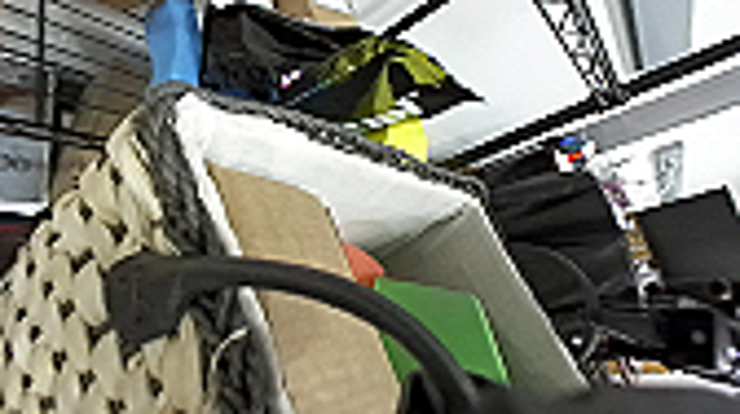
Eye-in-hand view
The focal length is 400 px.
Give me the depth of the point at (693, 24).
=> 94.8 centimetres
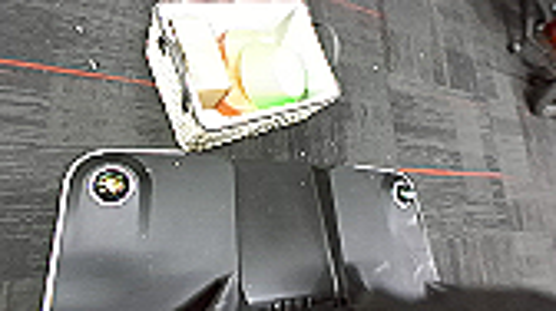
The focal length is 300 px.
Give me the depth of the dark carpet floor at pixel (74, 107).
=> 63.8 centimetres
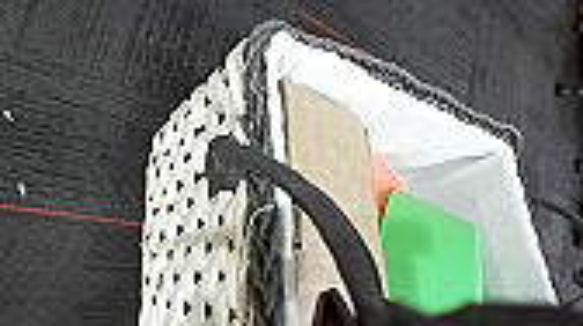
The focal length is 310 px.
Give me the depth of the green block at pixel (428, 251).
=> 32.1 centimetres
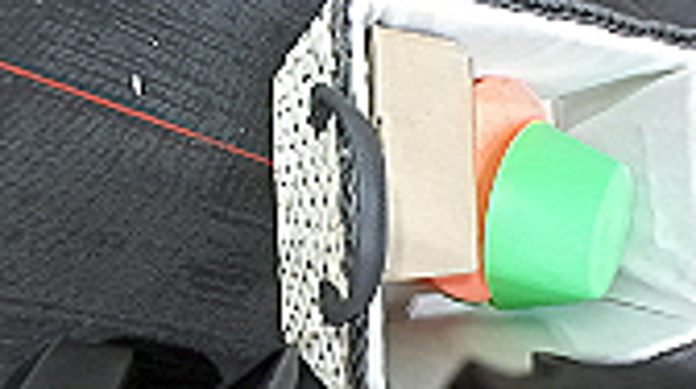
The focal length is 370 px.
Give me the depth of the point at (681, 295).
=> 37.0 centimetres
